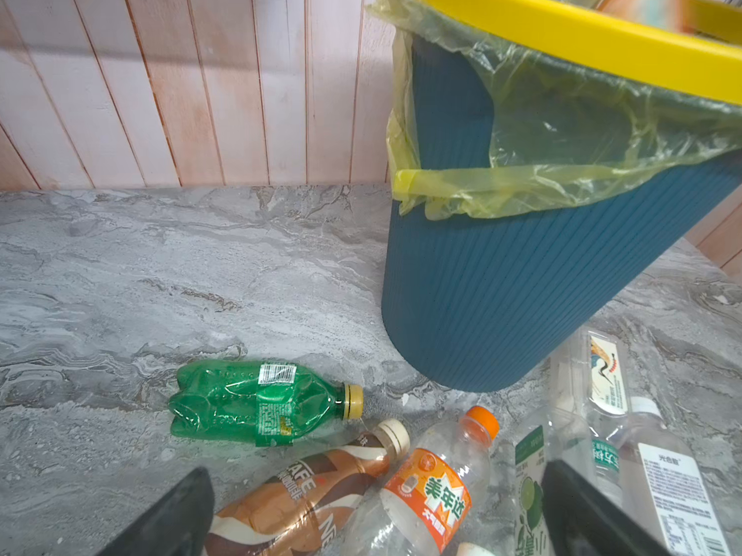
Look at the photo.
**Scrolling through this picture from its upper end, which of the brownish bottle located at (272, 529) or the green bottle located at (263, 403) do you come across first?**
the green bottle

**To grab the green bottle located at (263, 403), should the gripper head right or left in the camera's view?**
left

